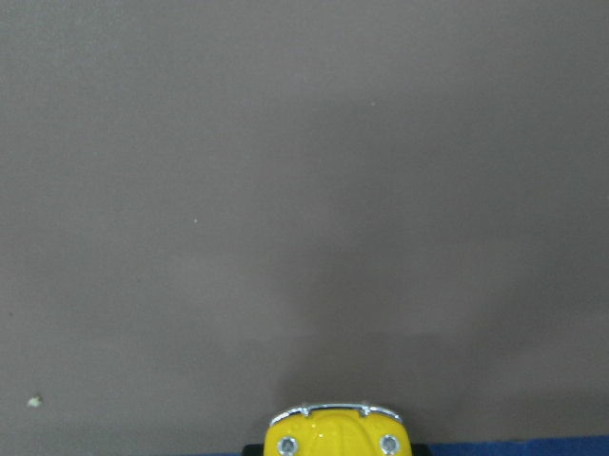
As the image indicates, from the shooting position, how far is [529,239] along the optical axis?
0.164 meters

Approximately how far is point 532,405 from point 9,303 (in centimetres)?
19.9

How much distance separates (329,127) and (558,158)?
8.5 centimetres

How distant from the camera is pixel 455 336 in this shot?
16.7 cm

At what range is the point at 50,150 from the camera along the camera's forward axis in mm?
154

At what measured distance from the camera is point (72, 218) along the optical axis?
157 mm

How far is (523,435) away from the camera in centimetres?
17.1

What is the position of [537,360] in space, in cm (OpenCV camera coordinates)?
(8.9, 5.0, 16.9)

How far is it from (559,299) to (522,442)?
0.189 ft

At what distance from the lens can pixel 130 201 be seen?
15.7 centimetres

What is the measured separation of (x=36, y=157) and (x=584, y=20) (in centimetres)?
20.1

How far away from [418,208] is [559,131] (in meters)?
0.059

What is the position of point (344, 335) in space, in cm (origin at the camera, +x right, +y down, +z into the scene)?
(1.5, 4.0, 16.5)

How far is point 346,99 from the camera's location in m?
0.157

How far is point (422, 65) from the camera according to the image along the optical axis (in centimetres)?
15.7

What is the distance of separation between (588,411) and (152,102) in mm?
202

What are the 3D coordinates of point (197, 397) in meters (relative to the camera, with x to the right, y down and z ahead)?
(-0.040, 0.063, 0.165)

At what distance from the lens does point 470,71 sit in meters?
0.158
